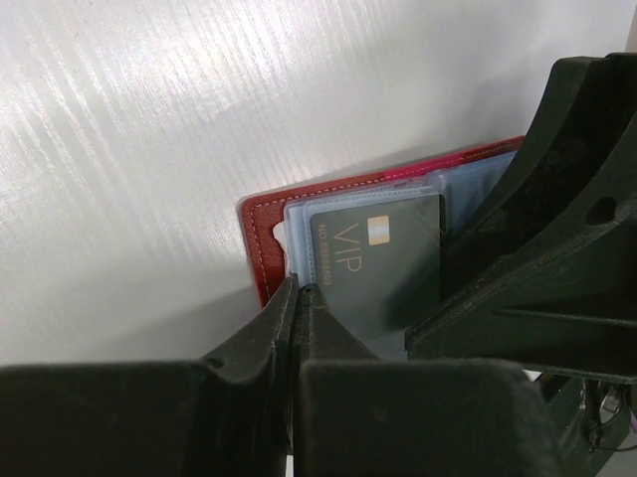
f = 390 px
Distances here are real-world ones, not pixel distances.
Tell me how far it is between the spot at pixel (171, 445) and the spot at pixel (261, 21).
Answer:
0.136 meters
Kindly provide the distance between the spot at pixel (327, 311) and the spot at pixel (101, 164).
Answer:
0.080 meters
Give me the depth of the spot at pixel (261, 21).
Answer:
0.131 meters
